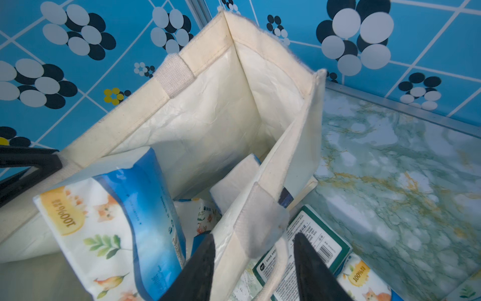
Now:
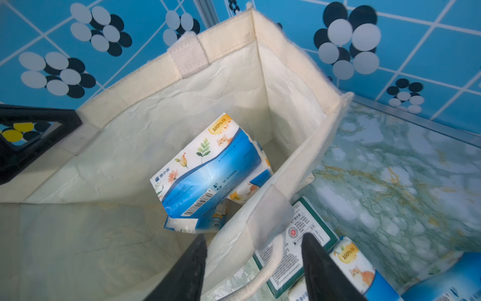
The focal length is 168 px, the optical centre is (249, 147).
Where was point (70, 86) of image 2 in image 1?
[47, 96]
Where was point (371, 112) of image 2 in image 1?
[381, 111]
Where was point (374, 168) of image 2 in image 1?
[389, 174]
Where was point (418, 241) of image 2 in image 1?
[444, 256]
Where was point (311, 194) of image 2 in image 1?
[321, 204]
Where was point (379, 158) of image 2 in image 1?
[394, 162]
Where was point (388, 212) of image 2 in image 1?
[408, 223]
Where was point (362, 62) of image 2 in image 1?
[371, 55]
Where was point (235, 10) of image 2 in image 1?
[228, 4]
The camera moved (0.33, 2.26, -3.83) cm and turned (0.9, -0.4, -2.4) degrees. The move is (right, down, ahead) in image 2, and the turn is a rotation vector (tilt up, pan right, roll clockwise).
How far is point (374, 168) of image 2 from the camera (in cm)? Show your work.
In image 1: (389, 174)
Lens distortion: small
With the camera's turn undone = (389, 174) rotated by (-0.9, 0.4, 2.4) degrees = (390, 183)
Parallax in x = 390 - 374 = 16 px
Pixels from centre = 390 - 249 = 141 px
Depth = (focal length * move right - pixels from centre * move ahead) / parallax = (168 * 0.33 - 141 * (-3.83)) / 16 = (55.44 - (-540.03)) / 16 = 595.47 / 16 = 37.2 cm
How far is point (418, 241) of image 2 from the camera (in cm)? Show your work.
In image 1: (444, 256)
Lens distortion: small, but non-square pixels can throw off triangulation
Depth ~ 30.2 cm
